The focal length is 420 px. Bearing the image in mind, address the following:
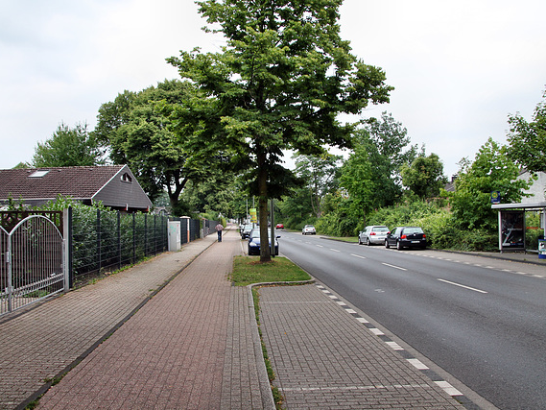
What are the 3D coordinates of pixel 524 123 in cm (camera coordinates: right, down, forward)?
(1322, -429, 2240)

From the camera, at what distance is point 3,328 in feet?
21.2

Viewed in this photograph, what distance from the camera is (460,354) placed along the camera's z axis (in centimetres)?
550

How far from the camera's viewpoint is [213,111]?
45.1 feet

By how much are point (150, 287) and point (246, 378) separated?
7119 millimetres

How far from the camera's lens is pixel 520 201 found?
2306 centimetres

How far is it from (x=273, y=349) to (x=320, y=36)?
37.5 ft

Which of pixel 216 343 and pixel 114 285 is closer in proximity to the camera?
pixel 216 343

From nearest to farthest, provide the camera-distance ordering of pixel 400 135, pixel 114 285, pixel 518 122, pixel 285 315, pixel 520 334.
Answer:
1. pixel 520 334
2. pixel 285 315
3. pixel 114 285
4. pixel 518 122
5. pixel 400 135

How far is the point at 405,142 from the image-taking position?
62298 millimetres

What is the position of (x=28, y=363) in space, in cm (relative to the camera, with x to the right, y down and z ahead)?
(-283, 183, 489)

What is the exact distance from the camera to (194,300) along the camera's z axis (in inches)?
363

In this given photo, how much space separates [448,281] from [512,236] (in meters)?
12.3

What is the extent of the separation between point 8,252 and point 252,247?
1574 cm

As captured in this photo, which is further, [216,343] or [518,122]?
[518,122]

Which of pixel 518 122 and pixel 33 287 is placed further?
pixel 518 122

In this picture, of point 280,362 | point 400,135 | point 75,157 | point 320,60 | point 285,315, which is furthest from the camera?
point 400,135

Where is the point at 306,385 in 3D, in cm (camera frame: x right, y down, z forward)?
(35, 188, 442)

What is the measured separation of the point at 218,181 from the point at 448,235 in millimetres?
24621

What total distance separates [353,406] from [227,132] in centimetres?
1034

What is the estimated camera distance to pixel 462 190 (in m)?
24.0

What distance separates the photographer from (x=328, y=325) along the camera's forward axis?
7095 millimetres

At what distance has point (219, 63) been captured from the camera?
13006 millimetres
